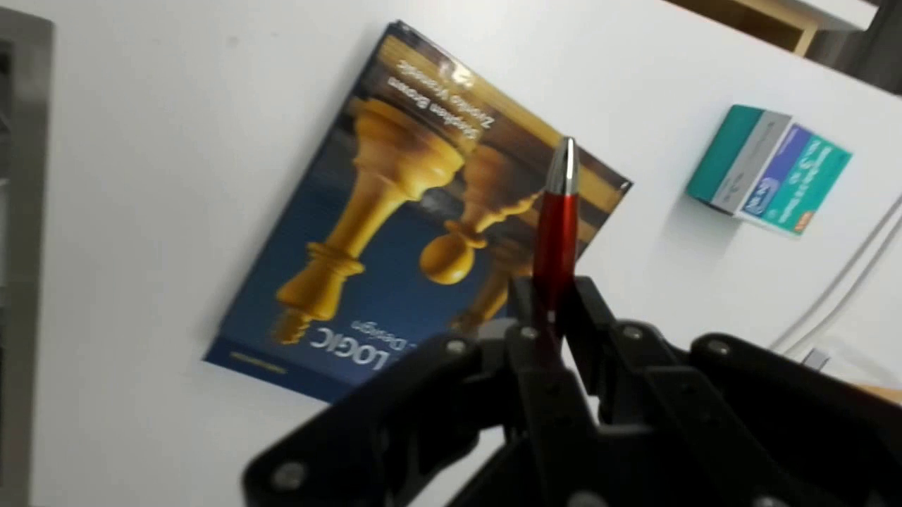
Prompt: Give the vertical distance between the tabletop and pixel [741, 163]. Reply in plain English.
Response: It's 3.9 centimeters up.

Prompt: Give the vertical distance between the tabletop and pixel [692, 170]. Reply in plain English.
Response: It's 0.0 centimeters up.

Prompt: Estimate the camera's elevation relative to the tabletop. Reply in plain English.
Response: The camera is at 34.8 centimeters.

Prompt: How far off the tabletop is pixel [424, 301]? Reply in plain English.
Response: Its height is 4.6 centimeters.

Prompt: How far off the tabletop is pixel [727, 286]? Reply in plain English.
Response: It's 0.0 centimeters up.

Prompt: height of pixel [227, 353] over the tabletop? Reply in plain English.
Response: Its height is 4.4 centimeters.

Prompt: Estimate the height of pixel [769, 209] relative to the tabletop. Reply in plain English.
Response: Its height is 5.7 centimeters.

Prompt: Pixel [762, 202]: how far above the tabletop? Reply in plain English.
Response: Its height is 5.7 centimeters.

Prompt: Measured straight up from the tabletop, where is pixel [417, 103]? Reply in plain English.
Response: It's 4.1 centimeters up.

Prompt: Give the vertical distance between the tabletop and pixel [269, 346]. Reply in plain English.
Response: Its height is 4.5 centimeters.

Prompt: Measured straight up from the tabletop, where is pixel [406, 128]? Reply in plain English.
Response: It's 4.1 centimeters up.

